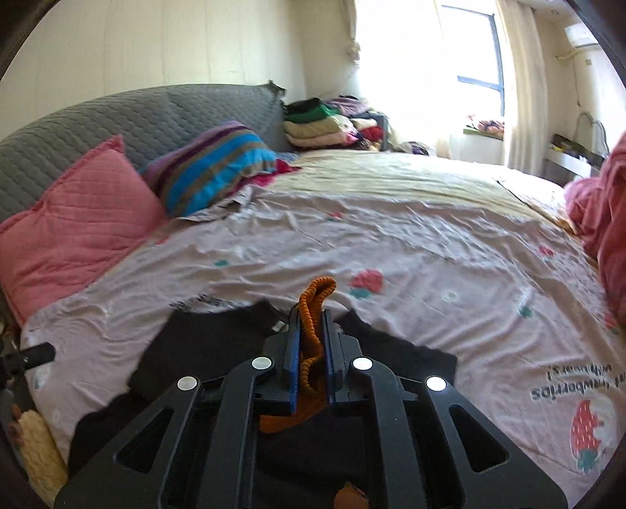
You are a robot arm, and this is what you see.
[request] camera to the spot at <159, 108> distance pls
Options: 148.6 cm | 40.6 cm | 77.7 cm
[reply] 77.7 cm
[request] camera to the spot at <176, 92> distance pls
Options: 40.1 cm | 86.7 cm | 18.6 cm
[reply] 86.7 cm
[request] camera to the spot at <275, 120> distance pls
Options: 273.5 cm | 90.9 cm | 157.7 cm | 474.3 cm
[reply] 157.7 cm
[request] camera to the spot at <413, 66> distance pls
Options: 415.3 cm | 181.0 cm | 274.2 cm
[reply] 181.0 cm
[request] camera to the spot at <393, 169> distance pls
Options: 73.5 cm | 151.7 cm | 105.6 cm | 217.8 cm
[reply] 105.6 cm
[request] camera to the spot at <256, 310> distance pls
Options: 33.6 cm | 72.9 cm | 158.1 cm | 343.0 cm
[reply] 33.6 cm
